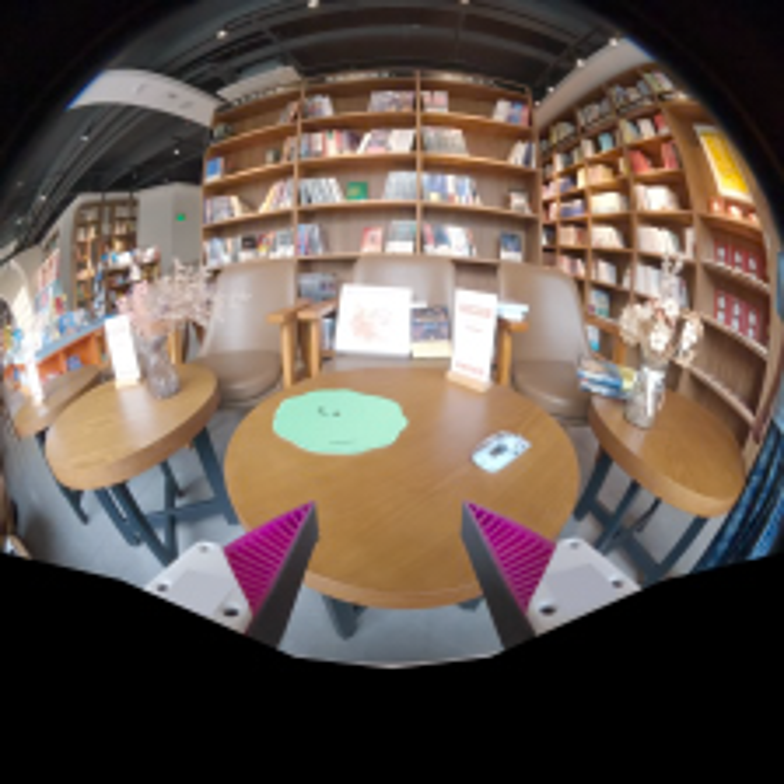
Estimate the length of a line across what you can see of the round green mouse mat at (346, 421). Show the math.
Actual span ≈ 24.7 cm
Edge pixels: (274, 421), (407, 421)
Apparent span = 407 − 274 = 133 px
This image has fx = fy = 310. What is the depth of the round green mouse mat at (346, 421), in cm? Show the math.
Distance = focal length × actual span ÷ apparent span = 310 × 24.7 ÷ 133 = 57.6 cm
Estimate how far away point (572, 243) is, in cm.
286.8
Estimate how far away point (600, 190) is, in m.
2.055
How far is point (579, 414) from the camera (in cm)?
86.9
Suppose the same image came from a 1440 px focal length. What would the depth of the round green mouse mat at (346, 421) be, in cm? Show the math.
Distance = focal length × actual span ÷ apparent span = 1440 × 24.7 ÷ 133 = 267.4 cm
